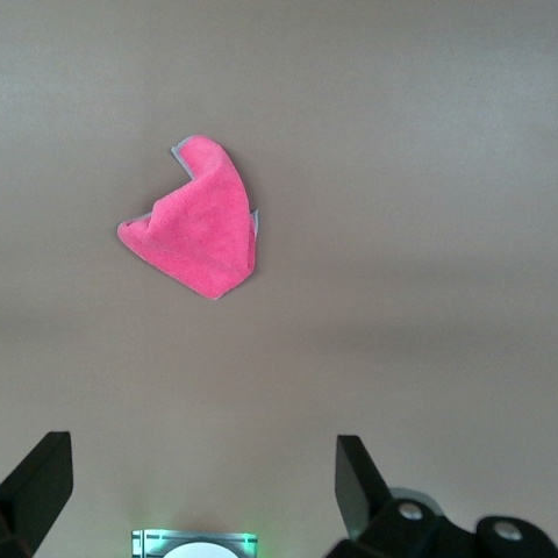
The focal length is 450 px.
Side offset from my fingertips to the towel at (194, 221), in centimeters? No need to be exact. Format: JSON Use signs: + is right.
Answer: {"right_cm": -4}
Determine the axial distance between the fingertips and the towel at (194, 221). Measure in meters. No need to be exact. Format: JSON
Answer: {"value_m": 0.38}
